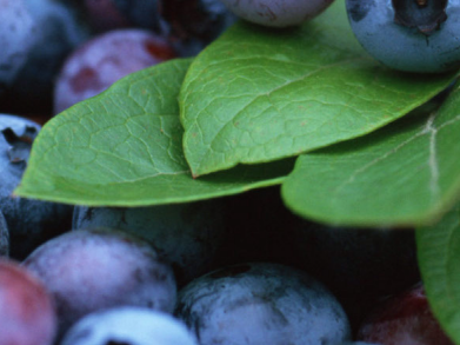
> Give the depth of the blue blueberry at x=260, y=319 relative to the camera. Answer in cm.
17 cm
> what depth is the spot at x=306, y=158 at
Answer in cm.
16 cm
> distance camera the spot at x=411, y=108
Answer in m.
0.17 m
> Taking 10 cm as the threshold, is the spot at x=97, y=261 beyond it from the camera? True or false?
true
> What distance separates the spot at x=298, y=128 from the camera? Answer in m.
0.17 m
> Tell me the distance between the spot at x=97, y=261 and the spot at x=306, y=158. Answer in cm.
2 cm
